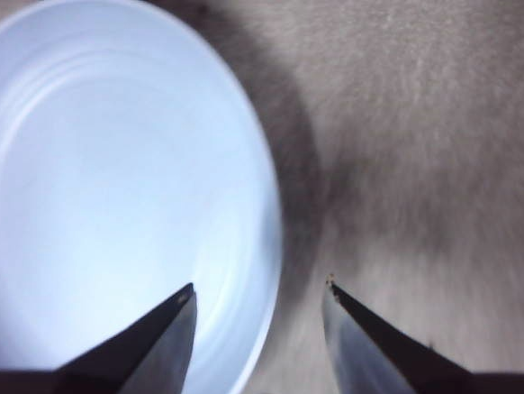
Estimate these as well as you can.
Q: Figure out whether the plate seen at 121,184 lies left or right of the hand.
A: Left.
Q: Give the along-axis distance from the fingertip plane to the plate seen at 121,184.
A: 0.080 m.
